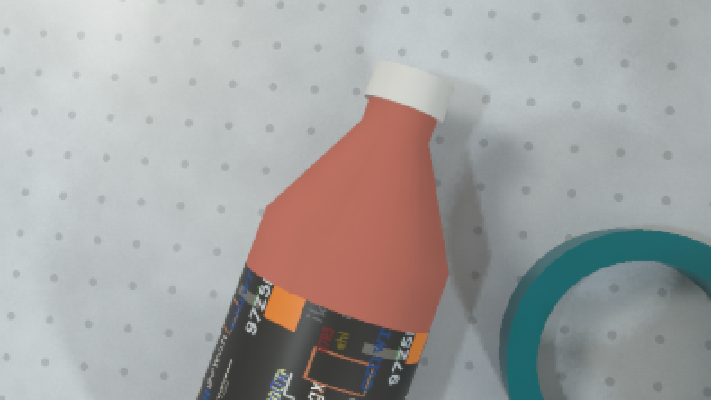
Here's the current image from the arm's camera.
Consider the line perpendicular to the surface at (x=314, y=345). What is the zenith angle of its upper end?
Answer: ~1°.
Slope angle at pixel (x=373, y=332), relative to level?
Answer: ~29°.
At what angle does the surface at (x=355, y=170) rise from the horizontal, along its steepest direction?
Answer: ~33°.
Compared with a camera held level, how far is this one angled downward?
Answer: ~85°.
